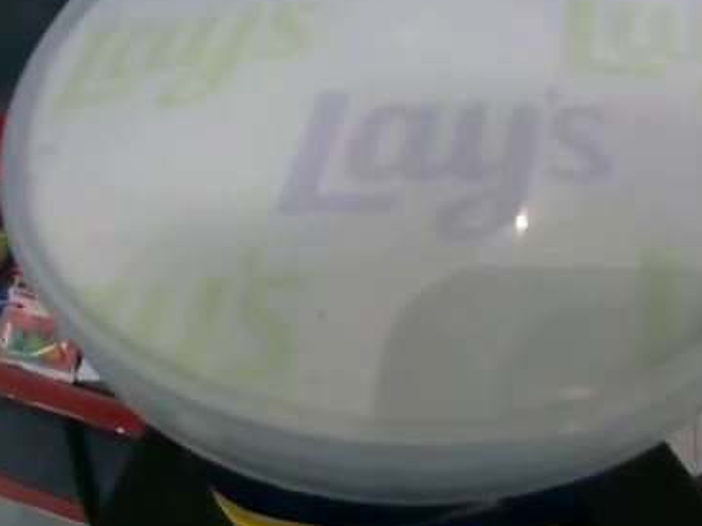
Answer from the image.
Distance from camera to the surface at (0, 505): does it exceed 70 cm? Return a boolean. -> True
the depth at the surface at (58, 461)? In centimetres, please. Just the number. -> 105.4
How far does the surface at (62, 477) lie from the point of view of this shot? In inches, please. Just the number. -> 41.0
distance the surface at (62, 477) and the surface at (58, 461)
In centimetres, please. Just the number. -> 2.8
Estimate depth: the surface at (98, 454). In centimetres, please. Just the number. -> 105.8
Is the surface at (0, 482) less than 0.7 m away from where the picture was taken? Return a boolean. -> False
